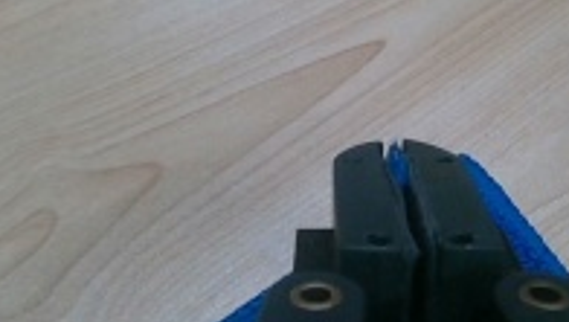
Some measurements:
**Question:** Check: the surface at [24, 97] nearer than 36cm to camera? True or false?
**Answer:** true

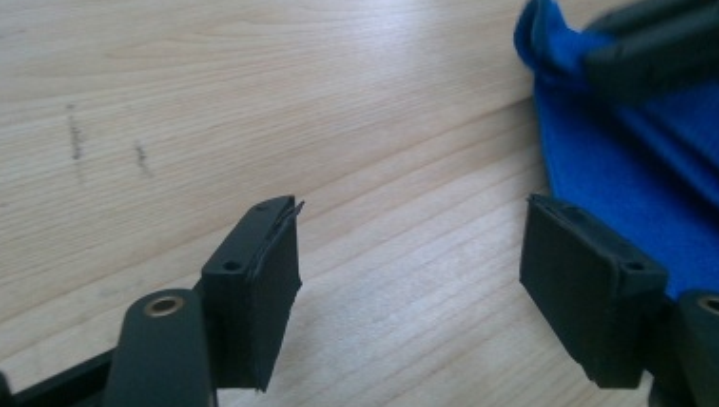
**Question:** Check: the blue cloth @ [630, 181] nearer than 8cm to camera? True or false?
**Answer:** false

